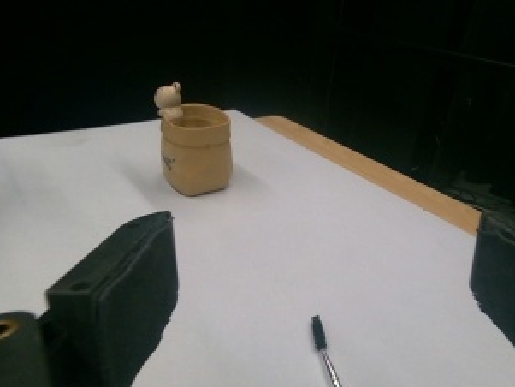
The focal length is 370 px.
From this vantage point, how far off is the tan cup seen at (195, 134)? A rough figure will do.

14 in, roughly.

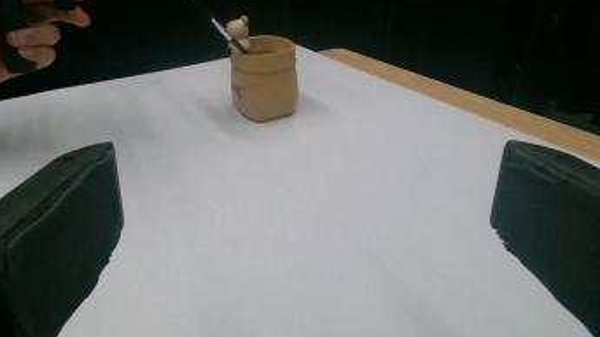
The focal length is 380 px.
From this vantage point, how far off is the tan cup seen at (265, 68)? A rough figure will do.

16 in, roughly.

